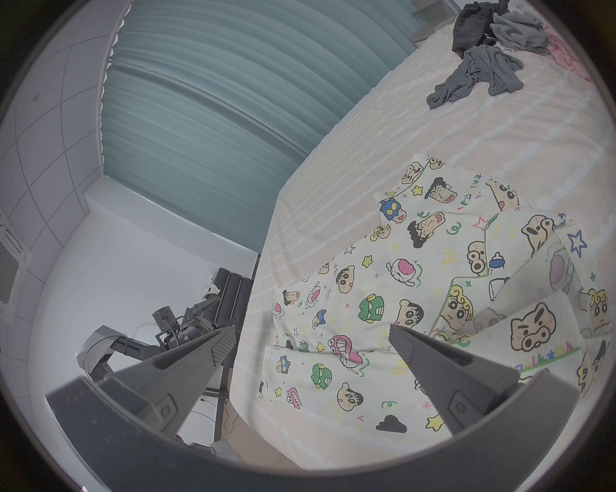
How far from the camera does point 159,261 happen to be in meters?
1.670

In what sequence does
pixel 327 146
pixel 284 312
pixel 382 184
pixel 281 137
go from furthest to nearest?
pixel 281 137, pixel 327 146, pixel 284 312, pixel 382 184

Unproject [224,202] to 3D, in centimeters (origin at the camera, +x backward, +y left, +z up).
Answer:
(-181.8, 99.1, 51.3)

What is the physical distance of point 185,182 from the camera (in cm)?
156.7

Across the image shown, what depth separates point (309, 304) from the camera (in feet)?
1.219

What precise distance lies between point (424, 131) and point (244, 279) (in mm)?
2345

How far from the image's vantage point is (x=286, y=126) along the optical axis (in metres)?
1.182

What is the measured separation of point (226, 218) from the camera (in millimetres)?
2017

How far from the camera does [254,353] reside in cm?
49.6

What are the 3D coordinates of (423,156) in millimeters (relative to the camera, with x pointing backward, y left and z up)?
(-252, -220, 169)

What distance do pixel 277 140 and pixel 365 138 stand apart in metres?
1.040

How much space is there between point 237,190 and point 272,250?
1.255m

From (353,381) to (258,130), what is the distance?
1.622m

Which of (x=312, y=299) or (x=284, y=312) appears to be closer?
(x=312, y=299)

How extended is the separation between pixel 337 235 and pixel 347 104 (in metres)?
1.241

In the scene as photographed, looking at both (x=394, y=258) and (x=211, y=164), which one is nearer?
(x=394, y=258)

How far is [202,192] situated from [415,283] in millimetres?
2137

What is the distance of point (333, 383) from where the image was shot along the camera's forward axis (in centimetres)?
20.2

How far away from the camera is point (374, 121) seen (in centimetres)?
51.4

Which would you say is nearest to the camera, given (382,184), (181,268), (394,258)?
(394,258)

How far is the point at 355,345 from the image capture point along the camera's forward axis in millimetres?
229

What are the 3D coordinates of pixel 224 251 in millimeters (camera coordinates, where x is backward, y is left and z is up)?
(-2216, 1197, -80)

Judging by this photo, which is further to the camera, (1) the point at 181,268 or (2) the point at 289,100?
(1) the point at 181,268
